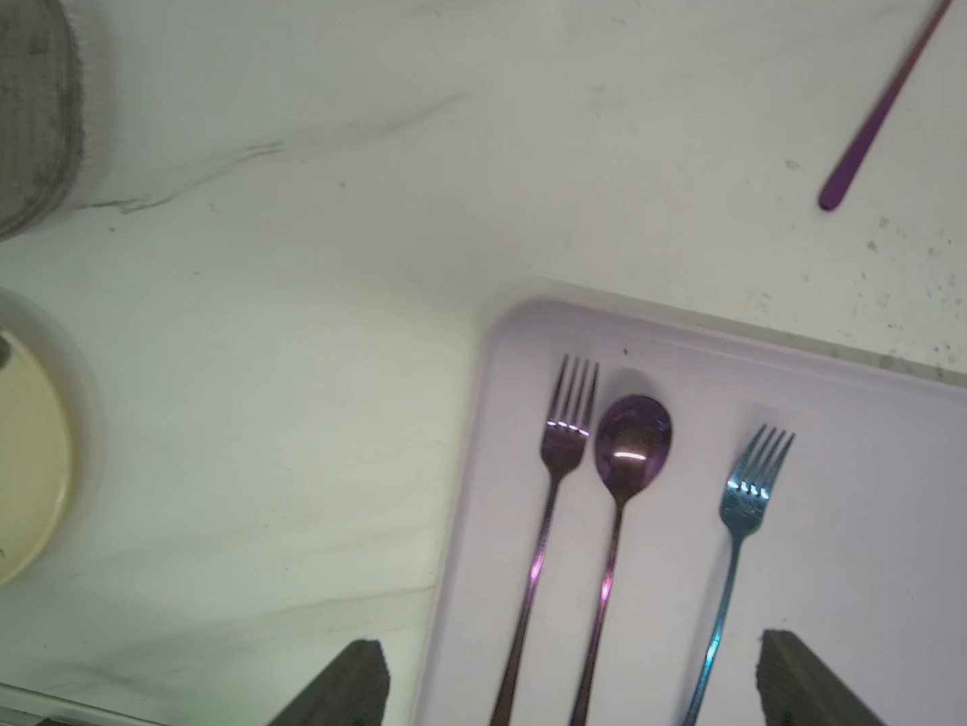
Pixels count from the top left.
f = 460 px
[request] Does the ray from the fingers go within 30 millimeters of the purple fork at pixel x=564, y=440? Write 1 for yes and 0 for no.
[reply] 0
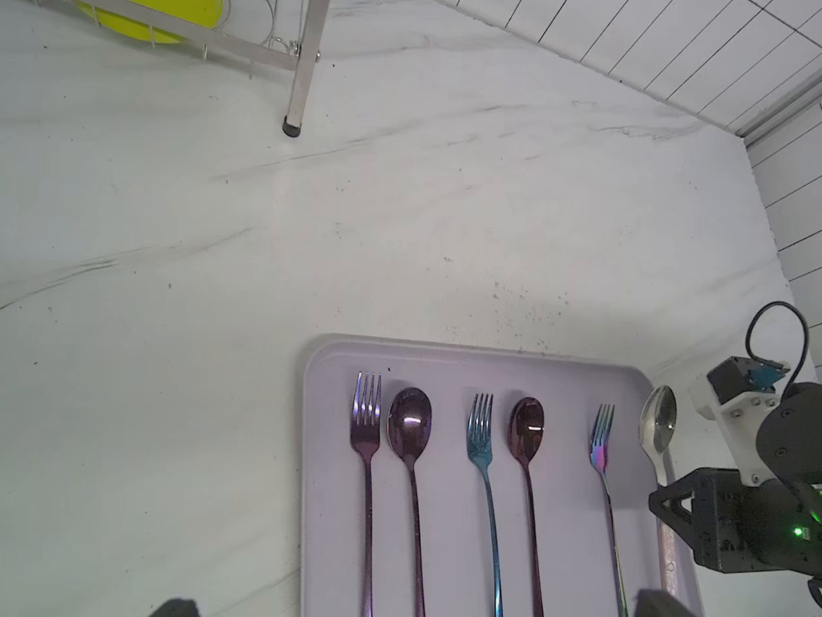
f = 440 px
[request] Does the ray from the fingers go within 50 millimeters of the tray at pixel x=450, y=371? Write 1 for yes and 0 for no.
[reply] 0
